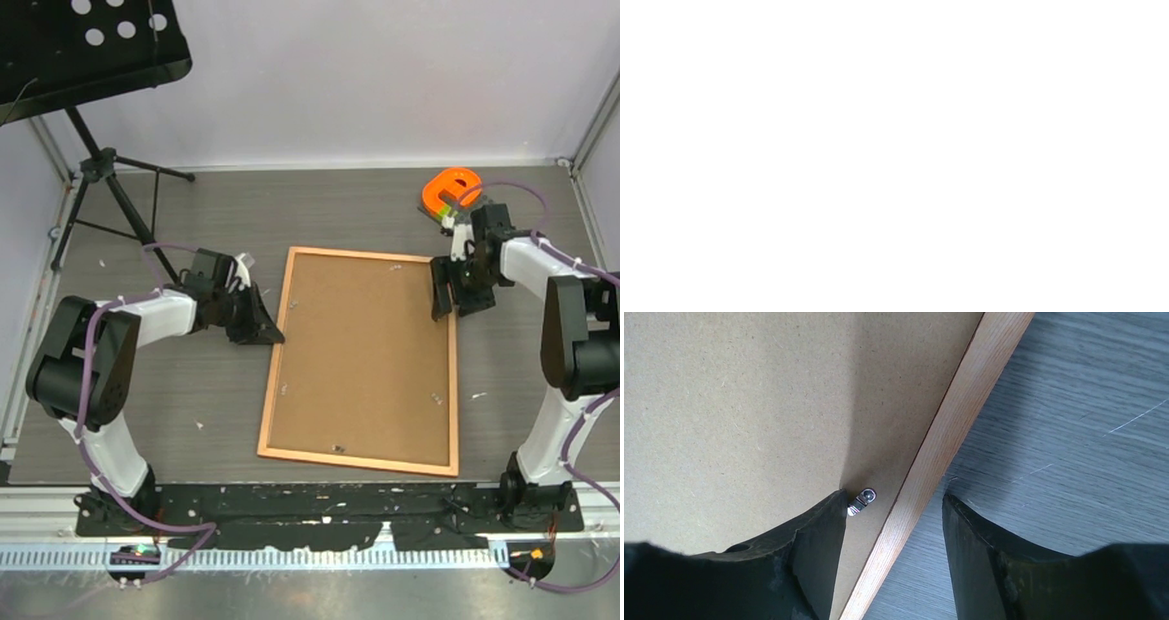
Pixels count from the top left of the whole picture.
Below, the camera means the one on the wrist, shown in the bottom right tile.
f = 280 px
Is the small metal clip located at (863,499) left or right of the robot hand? To grasp the small metal clip located at (863,499), the jaws have to slide left.
